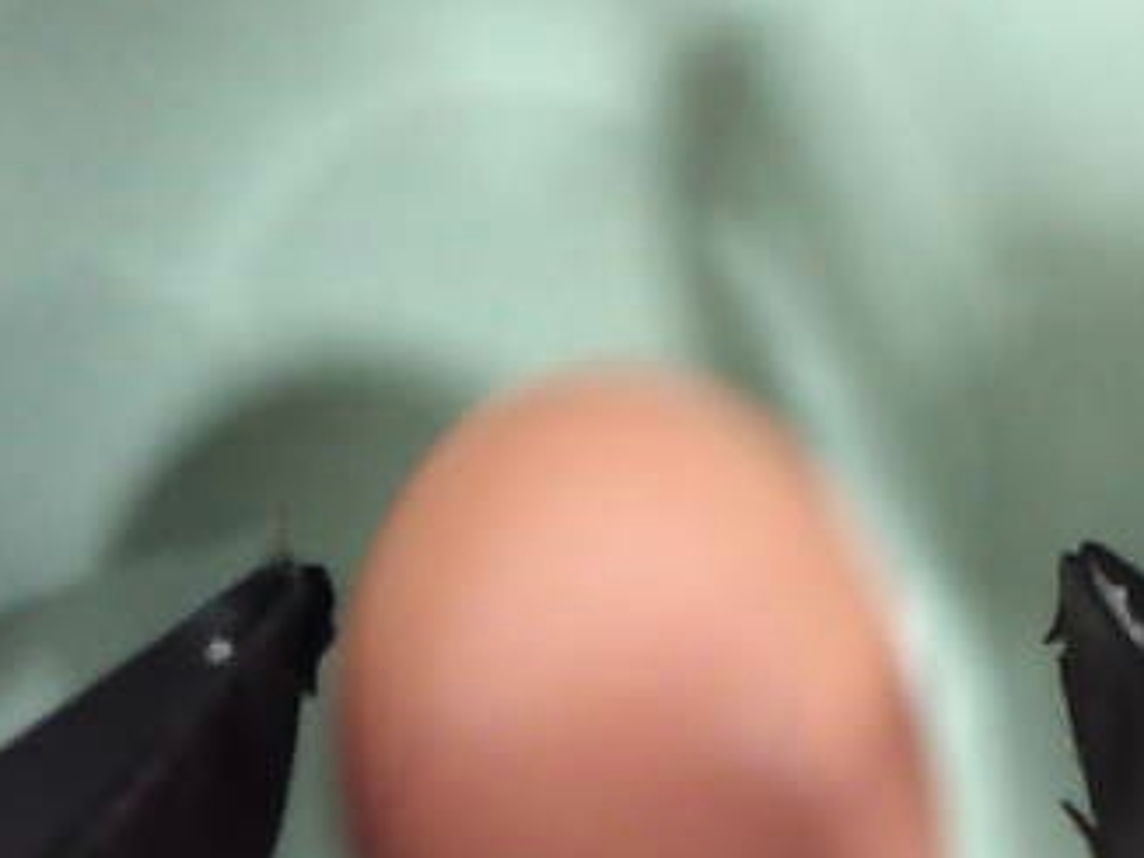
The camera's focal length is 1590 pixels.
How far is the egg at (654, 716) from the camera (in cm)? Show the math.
True size ~ 4.0 cm
Endpoints: (337, 716), (914, 716)
Size in pixels = 914 - 337 = 577 px
Depth = focal length * true size / size in pixels = 1590 * 4.0 / 577 = 11.0 cm
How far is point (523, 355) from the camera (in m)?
0.143
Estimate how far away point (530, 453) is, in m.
0.113
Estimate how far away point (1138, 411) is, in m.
0.131
